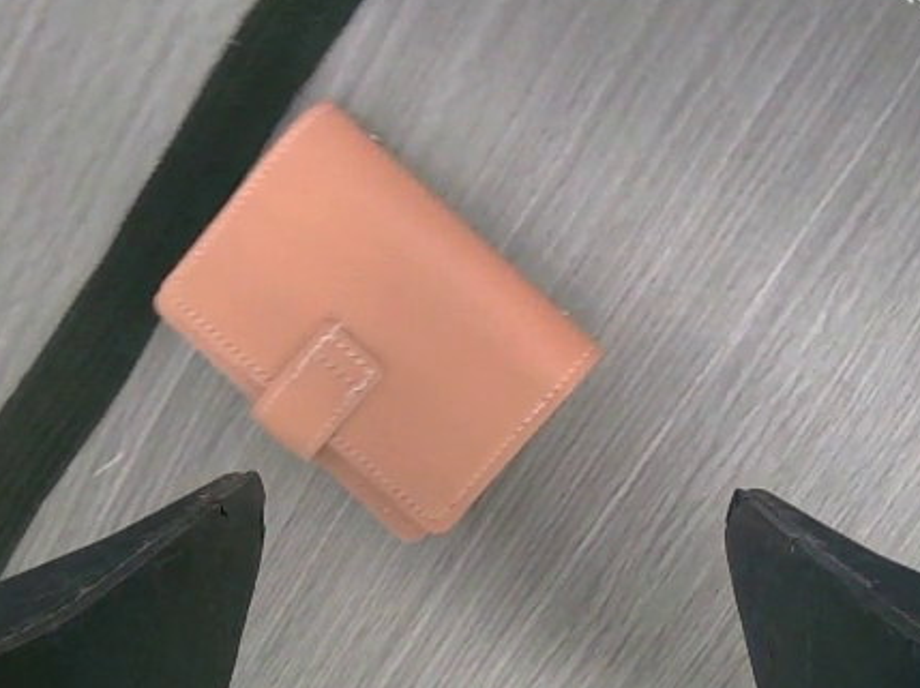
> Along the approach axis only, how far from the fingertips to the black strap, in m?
0.078 meters.
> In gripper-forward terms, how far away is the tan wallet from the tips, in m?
0.076 meters.
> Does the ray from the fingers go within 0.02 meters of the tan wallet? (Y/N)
N.
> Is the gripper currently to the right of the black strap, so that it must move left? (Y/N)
Y.
